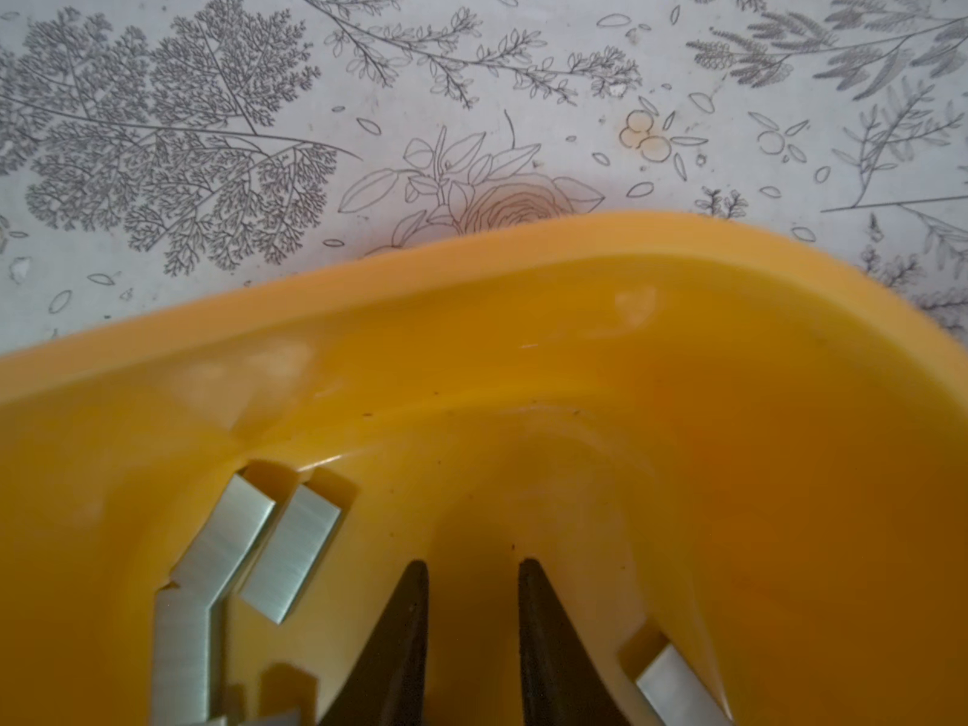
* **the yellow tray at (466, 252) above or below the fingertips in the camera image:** above
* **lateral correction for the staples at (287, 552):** 43 millimeters left
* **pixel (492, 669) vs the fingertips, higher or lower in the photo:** lower
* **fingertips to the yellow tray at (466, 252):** 77 millimeters
